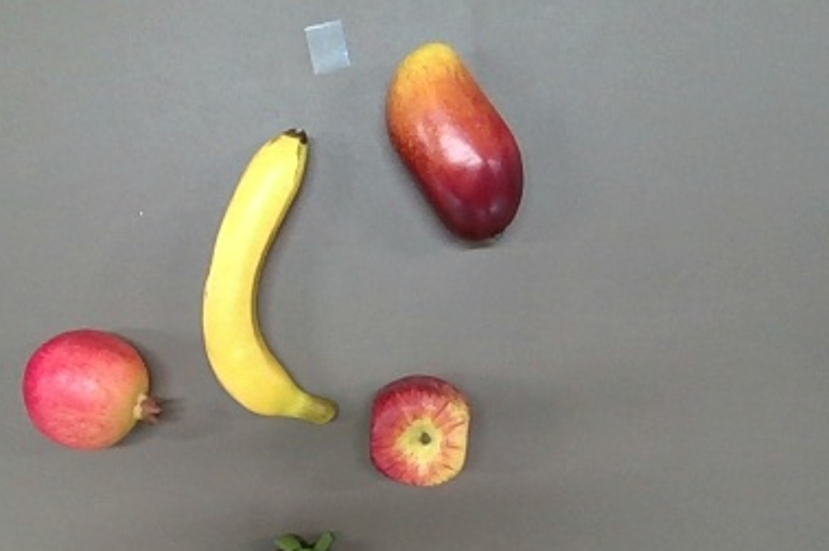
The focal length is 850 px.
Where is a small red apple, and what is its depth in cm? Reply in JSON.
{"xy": [421, 414], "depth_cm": 51.0}
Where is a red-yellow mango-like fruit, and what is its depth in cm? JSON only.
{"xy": [449, 134], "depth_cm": 48.9}
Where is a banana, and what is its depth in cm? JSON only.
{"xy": [246, 368], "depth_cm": 54.0}
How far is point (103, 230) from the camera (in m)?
0.563
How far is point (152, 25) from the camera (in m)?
0.538
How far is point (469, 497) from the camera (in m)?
0.584
